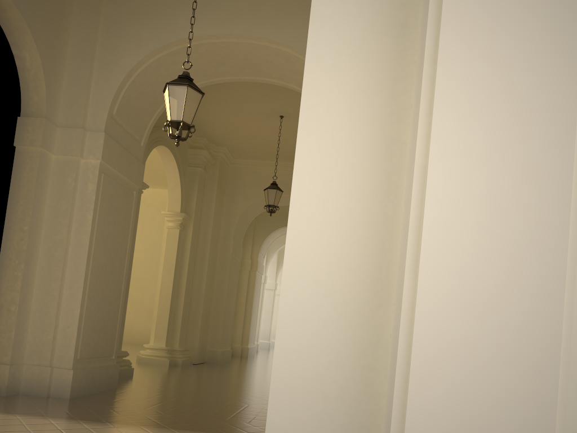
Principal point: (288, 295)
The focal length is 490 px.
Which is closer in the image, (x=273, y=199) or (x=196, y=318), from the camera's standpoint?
(x=273, y=199)

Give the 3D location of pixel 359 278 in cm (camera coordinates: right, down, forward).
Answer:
(34, -8, 238)

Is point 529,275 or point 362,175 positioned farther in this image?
point 362,175

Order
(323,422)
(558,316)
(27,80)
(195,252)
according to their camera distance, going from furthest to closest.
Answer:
(195,252) → (27,80) → (323,422) → (558,316)

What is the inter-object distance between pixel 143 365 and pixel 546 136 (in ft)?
40.4

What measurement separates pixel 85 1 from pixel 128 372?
677cm

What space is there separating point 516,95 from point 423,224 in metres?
0.63

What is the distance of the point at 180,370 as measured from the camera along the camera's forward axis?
1257cm

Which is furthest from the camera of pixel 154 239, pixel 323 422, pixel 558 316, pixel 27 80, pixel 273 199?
pixel 154 239

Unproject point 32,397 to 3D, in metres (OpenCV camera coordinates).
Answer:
(-3.62, 1.45, 6.99)

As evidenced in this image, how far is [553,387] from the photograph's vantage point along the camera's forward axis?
1862mm

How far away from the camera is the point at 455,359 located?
1.91 metres

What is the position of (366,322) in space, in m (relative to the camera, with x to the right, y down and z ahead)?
(0.37, 0.13, 2.36)

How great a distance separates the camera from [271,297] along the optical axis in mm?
29327

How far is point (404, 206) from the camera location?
2313mm

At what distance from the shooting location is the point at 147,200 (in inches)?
832

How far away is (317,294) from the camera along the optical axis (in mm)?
2394

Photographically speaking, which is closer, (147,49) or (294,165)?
(294,165)

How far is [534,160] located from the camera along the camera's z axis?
76.2 inches

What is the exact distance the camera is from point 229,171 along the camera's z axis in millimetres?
16105

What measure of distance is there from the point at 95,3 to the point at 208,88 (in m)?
3.86

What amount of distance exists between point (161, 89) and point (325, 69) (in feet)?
22.3

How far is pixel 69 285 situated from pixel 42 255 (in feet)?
1.93
